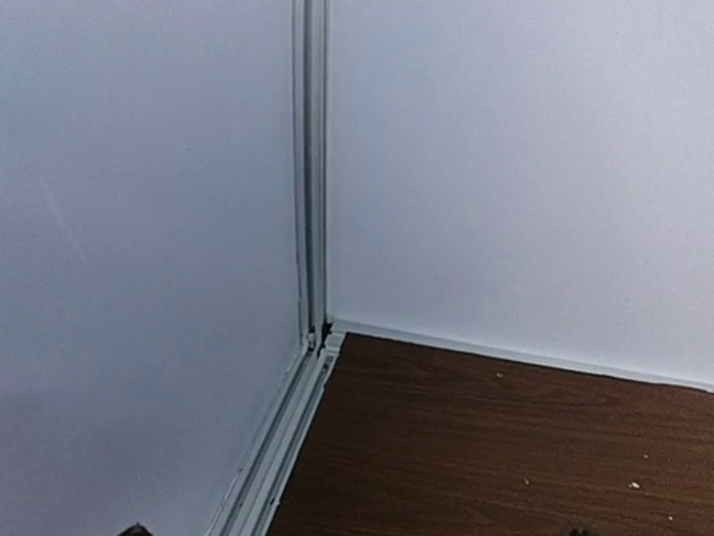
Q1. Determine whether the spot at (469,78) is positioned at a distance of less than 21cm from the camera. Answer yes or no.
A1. No.

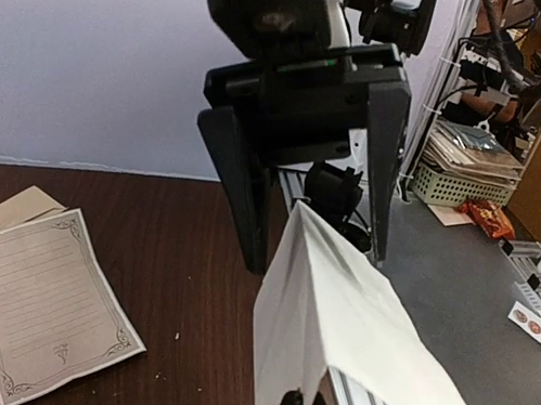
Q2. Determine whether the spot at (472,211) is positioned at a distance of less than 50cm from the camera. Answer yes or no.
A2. No.

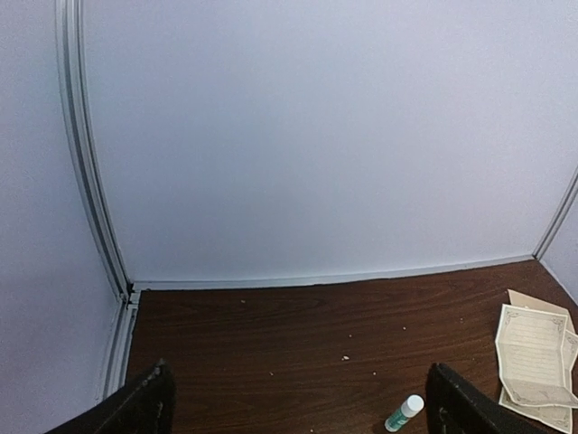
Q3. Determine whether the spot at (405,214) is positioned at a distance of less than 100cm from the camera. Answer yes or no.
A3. Yes.

